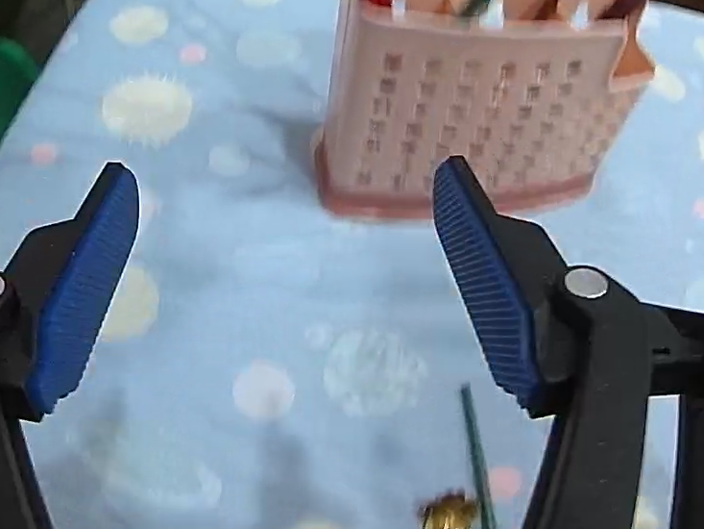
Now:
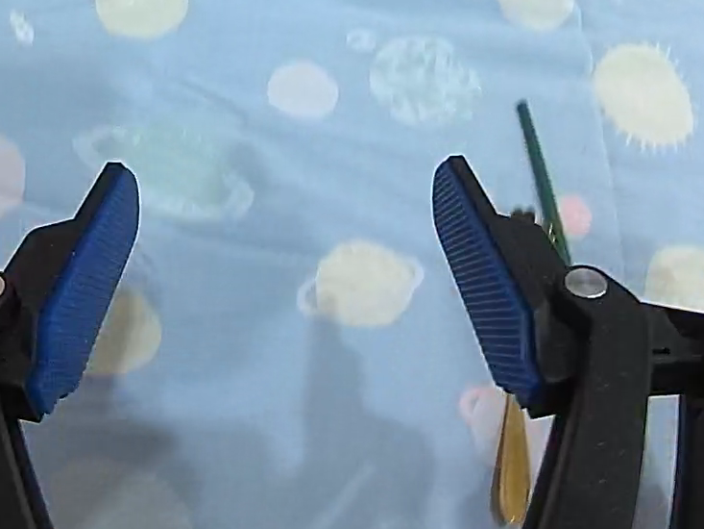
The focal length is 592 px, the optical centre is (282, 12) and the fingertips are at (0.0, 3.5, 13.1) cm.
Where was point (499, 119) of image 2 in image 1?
[443, 404]
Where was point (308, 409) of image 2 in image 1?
out of view
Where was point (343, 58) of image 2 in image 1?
[301, 355]
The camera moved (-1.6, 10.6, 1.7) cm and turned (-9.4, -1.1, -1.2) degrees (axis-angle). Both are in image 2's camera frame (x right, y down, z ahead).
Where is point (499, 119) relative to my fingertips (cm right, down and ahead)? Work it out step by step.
Same point in image 1: (443, 404)
Lens distortion: too large to triangulate
Depth ≈ 24.7 cm
Right of the camera ≈ 9.6 cm
Down from the camera ≈ 4.7 cm
Offset = (right, down, depth) − fingertips = (9.6, 4.7, 24.7) − (0.0, 3.5, 13.1) = (9.6, 1.2, 11.6) cm
Between the fingers? no
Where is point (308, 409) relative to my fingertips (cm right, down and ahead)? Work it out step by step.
Same point in image 1: out of view, so can't triangulate
Depth ≈ 16.0 cm
Right of the camera ≈ 0.8 cm
Down from the camera ≈ 12.8 cm
Offset = (right, down, depth) − fingertips = (0.8, 12.8, 16.0) − (0.0, 3.5, 13.1) = (0.8, 9.3, 2.9) cm
Between the fingers? no
